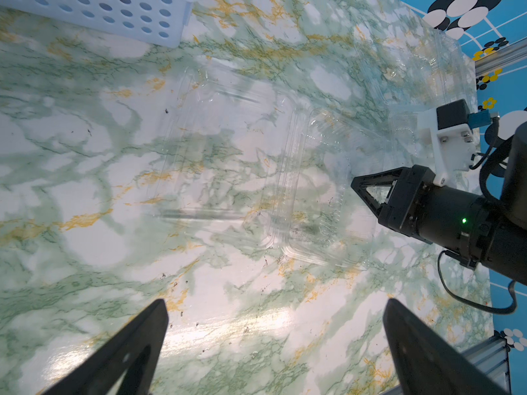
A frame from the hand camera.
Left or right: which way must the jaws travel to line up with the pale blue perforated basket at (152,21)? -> left
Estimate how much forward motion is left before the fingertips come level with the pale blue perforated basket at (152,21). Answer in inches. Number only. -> 7
